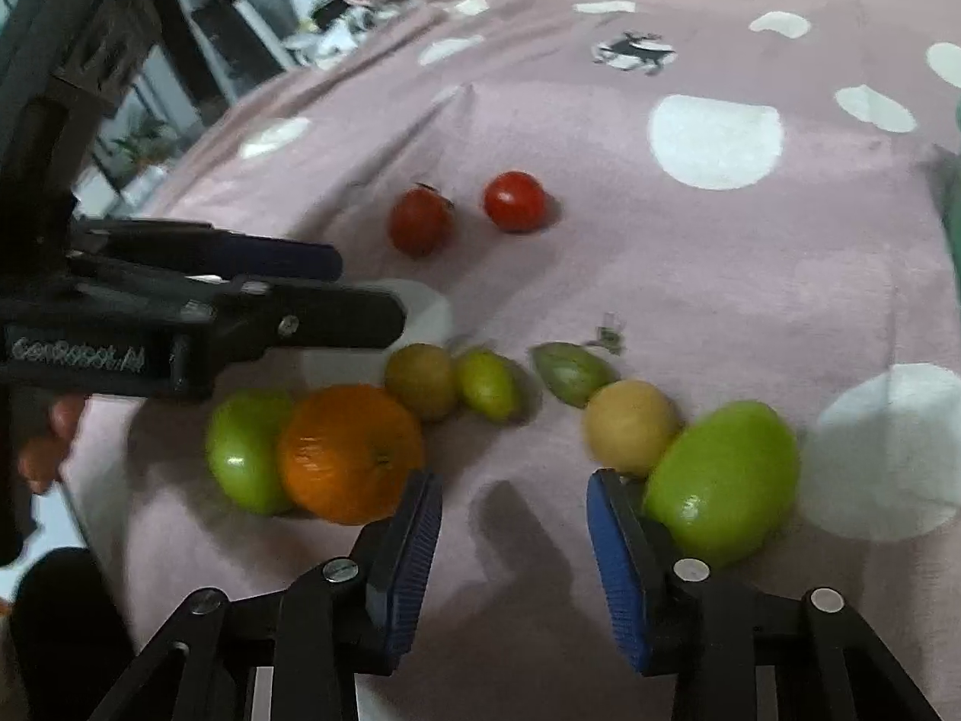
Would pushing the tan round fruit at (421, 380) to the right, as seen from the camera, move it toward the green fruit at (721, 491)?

yes

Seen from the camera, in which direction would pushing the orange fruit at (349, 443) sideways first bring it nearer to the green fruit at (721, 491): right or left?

right

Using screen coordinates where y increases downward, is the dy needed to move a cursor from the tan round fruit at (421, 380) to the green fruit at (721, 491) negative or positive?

positive

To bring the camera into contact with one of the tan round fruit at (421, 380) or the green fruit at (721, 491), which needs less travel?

the green fruit

